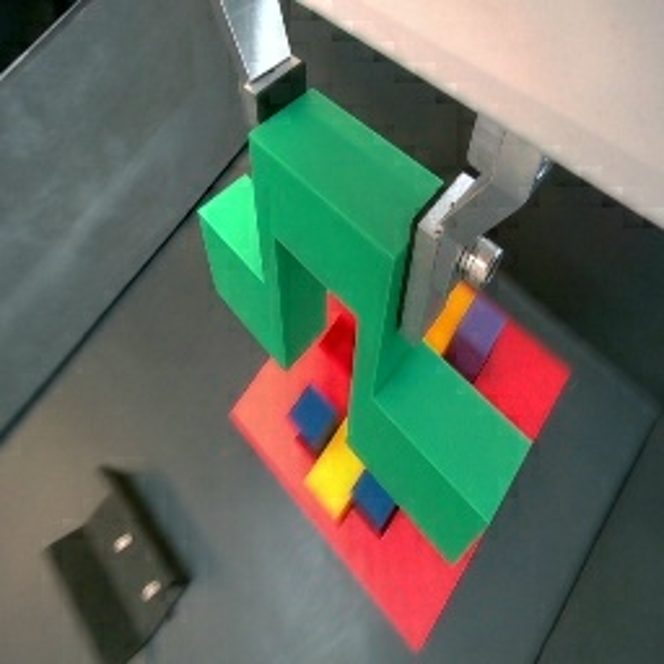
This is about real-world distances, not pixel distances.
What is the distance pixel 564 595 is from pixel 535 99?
0.414m

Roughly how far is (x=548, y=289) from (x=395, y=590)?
278 mm

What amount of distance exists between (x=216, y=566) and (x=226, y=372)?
0.516 ft

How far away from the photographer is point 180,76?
51.7cm

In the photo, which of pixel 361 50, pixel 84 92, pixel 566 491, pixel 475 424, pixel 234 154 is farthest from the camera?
pixel 234 154

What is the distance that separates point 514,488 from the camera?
1.306 feet

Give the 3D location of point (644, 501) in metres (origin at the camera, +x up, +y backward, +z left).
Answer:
(-0.115, -0.362, -0.289)

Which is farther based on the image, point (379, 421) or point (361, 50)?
point (361, 50)

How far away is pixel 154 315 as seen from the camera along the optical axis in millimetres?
507

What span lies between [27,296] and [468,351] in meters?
0.495

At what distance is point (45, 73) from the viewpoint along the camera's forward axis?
45.9cm

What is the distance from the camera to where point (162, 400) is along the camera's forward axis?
1.553 feet

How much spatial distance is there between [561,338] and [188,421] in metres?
0.419

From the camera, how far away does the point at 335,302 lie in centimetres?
42.1

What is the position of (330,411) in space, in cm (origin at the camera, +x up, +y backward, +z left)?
(-4.9, -33.3, -0.5)

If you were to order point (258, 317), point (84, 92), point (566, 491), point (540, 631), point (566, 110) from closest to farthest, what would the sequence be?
point (566, 110)
point (258, 317)
point (540, 631)
point (566, 491)
point (84, 92)

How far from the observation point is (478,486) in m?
0.142

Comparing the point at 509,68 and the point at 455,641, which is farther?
the point at 455,641

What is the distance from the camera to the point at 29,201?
46.6 centimetres

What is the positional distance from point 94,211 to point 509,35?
53.8 centimetres

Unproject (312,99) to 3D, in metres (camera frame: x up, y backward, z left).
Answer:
(0.065, -0.150, 0.004)

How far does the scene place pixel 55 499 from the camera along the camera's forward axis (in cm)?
45.6

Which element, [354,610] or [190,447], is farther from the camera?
[190,447]
